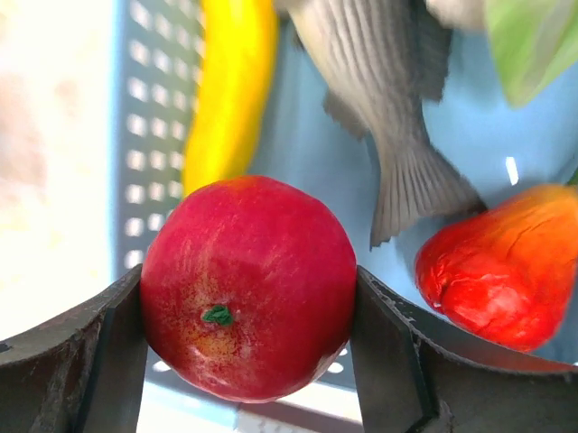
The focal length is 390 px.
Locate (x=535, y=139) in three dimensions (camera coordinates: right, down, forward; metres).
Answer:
(0.115, -0.036, 0.190)

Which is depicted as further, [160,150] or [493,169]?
[160,150]

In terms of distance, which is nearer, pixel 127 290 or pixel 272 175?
pixel 127 290

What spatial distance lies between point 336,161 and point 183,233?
0.407 feet

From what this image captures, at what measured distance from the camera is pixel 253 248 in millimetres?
106

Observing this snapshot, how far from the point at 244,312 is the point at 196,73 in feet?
0.560

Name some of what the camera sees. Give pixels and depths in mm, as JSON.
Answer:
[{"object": "red apple", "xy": [246, 284], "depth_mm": 104}, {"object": "banana", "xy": [228, 86], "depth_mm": 186}, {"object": "grey fish", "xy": [387, 108], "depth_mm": 179}, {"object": "red pear-shaped fruit", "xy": [504, 266], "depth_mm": 155}]

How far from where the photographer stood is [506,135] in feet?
0.632

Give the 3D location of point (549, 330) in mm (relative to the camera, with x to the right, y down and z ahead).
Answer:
(101, 44, 156)

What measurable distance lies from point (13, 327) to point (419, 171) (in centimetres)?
32.4

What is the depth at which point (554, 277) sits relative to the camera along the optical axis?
157 millimetres

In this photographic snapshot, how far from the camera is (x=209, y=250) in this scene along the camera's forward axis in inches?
4.16

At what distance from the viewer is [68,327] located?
83 mm

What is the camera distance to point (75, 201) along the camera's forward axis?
26.5 centimetres

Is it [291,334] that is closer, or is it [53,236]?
[291,334]

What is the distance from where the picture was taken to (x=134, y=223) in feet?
0.832

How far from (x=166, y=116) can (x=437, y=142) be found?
0.156 metres

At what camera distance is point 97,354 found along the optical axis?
83 millimetres
